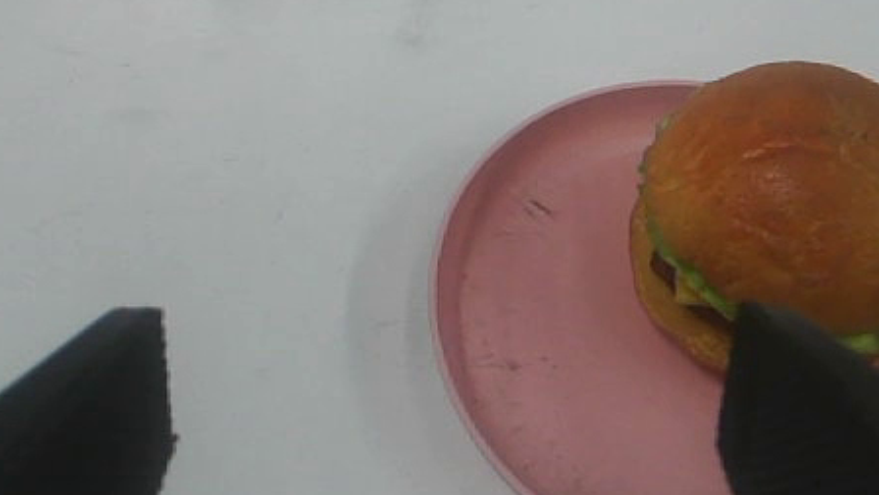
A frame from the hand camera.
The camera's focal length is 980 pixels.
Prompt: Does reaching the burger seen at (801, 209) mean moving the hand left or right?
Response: Right.

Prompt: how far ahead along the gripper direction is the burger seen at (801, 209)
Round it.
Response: 0.17 meters.

